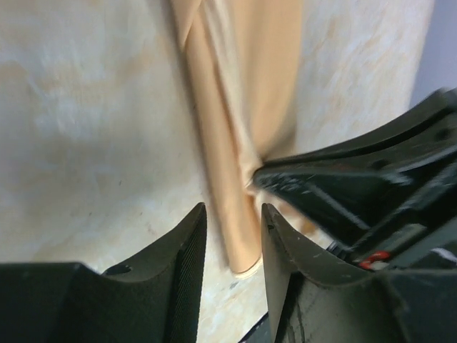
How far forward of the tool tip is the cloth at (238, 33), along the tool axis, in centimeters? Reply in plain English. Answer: Looking down the gripper's axis, the fingertips are behind the cloth at (238, 33) by 8.6 centimeters.
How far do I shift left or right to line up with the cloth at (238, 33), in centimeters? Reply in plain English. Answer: The lateral shift required before the jaws line up with the cloth at (238, 33) is 0.2 centimeters right.
